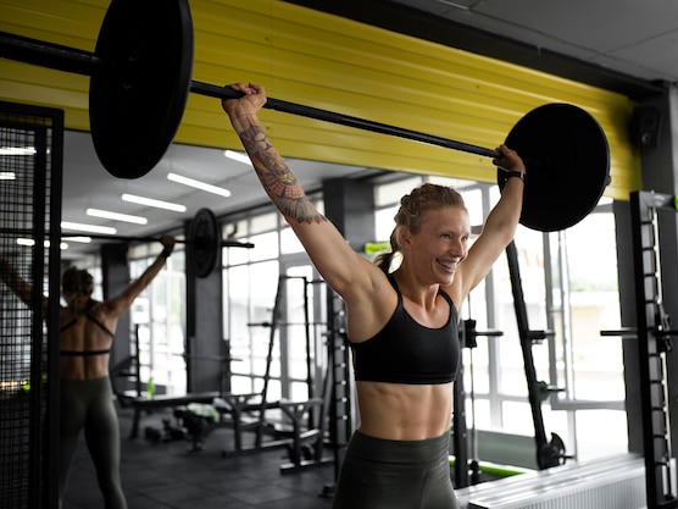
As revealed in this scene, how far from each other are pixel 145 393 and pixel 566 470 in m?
8.50

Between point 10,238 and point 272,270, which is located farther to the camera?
point 272,270

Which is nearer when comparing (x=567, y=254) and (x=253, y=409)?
(x=567, y=254)

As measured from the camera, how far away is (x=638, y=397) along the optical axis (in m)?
4.54

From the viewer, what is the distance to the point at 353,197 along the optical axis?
686 cm

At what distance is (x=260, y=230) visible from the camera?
864 centimetres

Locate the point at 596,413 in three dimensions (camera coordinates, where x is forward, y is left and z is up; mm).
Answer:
(5660, -2209, -1358)

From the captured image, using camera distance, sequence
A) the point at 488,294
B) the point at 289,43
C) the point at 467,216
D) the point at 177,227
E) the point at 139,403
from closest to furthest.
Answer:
the point at 467,216
the point at 289,43
the point at 488,294
the point at 139,403
the point at 177,227

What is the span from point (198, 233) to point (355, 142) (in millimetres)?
1290

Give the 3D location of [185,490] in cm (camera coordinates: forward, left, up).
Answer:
(514, 117, -181)

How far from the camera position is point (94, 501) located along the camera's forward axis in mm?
4892

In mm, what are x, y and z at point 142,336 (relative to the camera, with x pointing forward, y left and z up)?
(12270, 3601, -1494)

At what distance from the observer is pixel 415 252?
66.9 inches

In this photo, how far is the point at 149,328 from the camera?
12.0 m

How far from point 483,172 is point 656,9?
45.7 inches

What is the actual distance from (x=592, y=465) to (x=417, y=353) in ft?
8.89

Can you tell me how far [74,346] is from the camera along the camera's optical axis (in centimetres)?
356

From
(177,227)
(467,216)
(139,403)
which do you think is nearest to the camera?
(467,216)

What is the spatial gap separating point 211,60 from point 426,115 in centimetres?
119

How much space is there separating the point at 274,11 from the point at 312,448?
456cm

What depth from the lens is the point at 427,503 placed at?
64.3 inches

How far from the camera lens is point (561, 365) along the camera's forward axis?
5523mm

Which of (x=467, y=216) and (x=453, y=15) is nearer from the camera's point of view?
(x=467, y=216)
